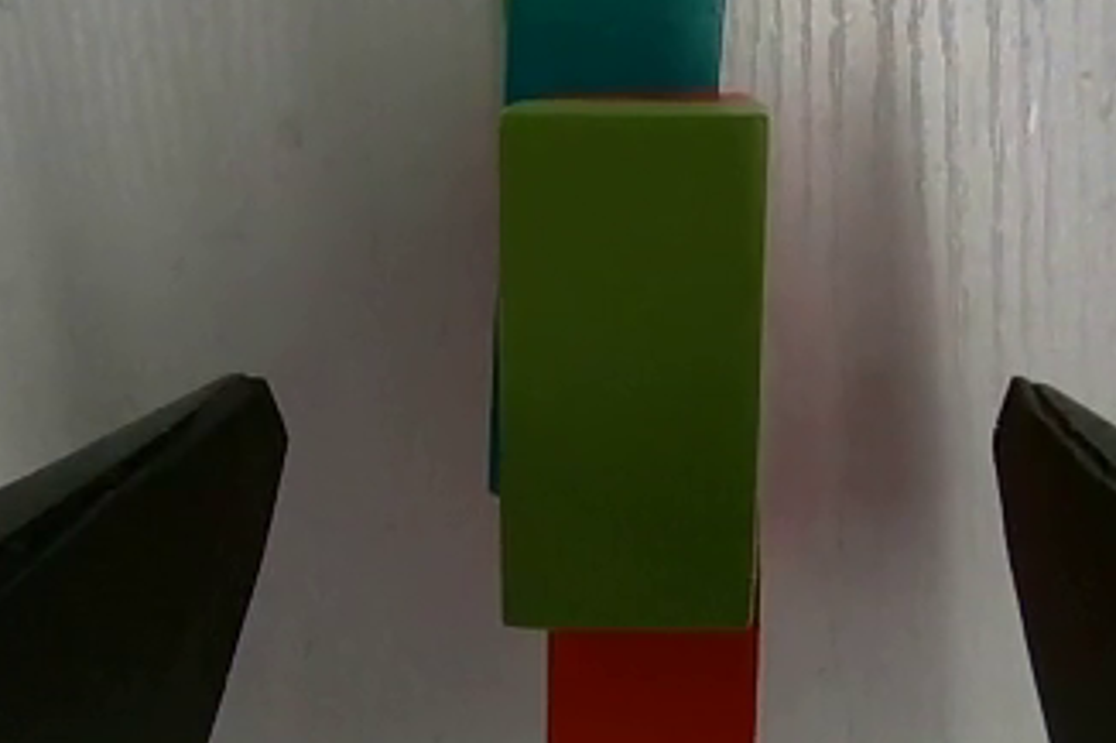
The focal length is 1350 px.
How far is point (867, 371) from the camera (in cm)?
19.9
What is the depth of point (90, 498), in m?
0.107
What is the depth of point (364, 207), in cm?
19.4
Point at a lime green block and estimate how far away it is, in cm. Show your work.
Pixel: (635, 200)
Endpoints: (633, 101), (633, 628)
Size in pixels = 628 − 101 = 527 px
Real size ≈ 5.0 cm
Depth = focal length × real size ÷ size in pixels = 1350 × 5.0 ÷ 527 = 12.8 cm
